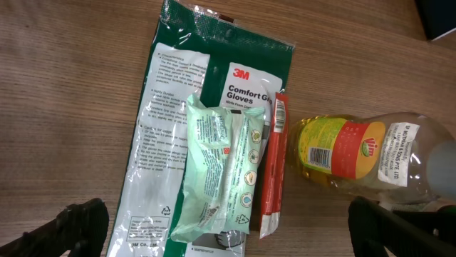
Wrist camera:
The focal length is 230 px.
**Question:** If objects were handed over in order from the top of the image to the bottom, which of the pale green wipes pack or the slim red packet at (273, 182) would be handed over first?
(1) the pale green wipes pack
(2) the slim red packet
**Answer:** (1)

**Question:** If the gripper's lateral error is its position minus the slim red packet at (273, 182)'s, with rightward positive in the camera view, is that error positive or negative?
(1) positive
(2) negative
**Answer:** (2)

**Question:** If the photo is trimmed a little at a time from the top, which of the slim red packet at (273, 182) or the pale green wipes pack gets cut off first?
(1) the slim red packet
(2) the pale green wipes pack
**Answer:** (2)

